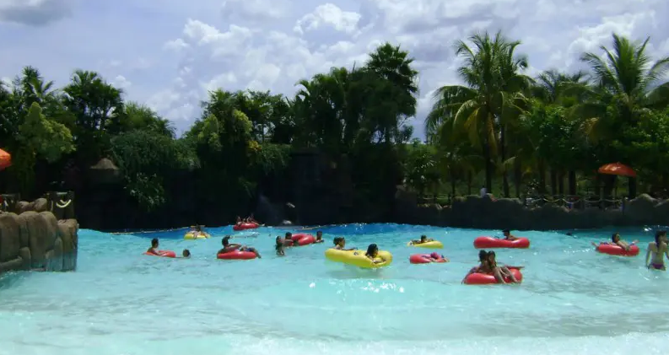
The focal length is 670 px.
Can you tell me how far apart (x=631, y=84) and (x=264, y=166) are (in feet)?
50.0

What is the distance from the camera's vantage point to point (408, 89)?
3347 centimetres

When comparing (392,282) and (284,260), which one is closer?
(392,282)

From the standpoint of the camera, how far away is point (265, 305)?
34.4 feet

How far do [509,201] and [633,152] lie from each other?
4992mm

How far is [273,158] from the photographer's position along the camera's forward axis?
30.1 metres

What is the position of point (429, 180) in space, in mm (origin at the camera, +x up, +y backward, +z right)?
(-165, -32792, 4667)

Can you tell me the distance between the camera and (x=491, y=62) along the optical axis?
90.9ft

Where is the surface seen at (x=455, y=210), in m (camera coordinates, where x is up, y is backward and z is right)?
(-1.37, -27.91, 5.06)

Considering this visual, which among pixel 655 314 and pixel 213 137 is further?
pixel 213 137

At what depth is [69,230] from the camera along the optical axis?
1431 cm

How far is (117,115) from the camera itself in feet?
92.9

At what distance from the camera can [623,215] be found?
76.8ft

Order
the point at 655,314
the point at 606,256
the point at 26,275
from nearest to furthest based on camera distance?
the point at 655,314, the point at 26,275, the point at 606,256

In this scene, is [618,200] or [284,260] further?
[618,200]

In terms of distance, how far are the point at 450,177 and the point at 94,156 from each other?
1704cm

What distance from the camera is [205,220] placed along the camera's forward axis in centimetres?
2906

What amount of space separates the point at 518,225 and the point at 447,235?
3241 mm

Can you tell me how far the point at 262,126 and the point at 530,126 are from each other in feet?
43.0

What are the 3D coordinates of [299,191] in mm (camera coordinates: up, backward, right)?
(-655, -30614, -1618)

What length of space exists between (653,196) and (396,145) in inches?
450

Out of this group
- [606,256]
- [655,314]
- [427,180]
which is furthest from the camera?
[427,180]

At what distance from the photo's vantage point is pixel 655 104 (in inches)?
966
